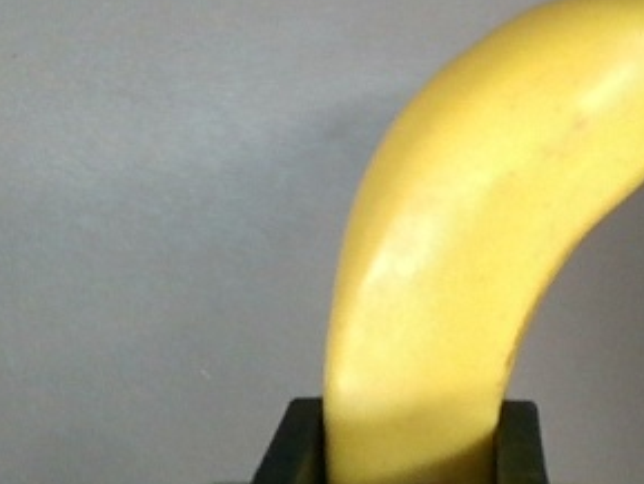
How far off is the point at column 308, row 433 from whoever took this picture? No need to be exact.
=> Looks like 6in.
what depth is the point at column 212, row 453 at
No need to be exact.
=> I'd estimate 13in.
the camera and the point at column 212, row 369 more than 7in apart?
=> yep
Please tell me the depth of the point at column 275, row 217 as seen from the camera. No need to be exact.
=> Its depth is about 12in.
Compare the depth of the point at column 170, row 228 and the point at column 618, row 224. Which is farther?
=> My answer is the point at column 170, row 228.
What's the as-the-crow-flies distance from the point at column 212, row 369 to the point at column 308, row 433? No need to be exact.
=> They're about 6in apart.
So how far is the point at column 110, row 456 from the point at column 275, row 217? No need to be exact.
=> Roughly 4in.
